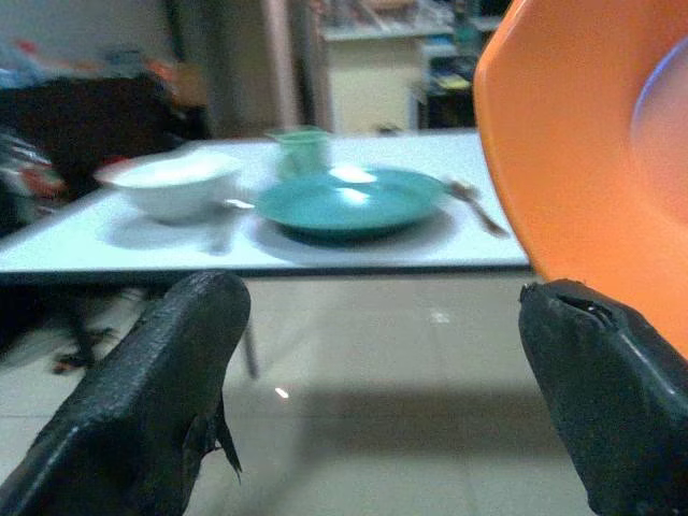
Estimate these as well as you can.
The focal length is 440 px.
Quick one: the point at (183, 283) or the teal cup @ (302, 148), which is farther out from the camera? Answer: the teal cup @ (302, 148)
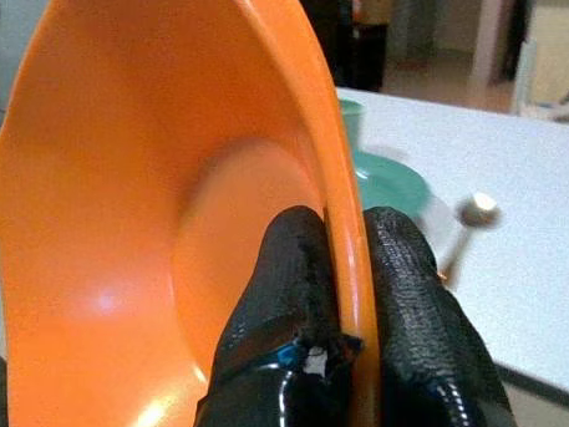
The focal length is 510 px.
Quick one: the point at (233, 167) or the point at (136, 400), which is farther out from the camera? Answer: the point at (136, 400)
